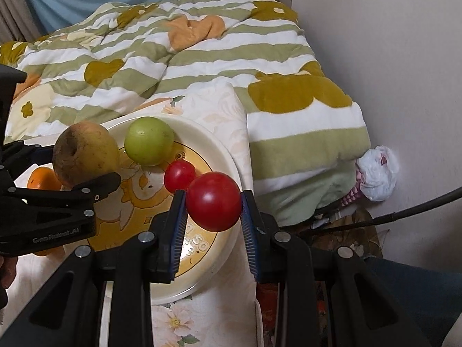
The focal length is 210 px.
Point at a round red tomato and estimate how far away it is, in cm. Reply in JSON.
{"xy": [213, 205], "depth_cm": 10.3}
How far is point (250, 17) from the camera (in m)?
0.737
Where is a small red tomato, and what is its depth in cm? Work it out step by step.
Position in the image: (179, 175)
Edges: (167, 190), (189, 162)
Apparent size = √((189 - 167)² + (190 - 162)²) = 36 px
Actual size ≈ 3.6 cm
Distance = focal length × actual size / apparent size = 210 × 3.6 / 36 = 21.0 cm
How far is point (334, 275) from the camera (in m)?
0.054
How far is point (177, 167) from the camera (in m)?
0.203
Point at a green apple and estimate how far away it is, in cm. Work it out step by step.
Position in the image: (149, 141)
Edges: (144, 167), (152, 117)
Apparent size = √((152 - 144)² + (167 - 117)²) = 51 px
Actual size ≈ 5.2 cm
Distance = focal length × actual size / apparent size = 210 × 5.2 / 51 = 21.4 cm
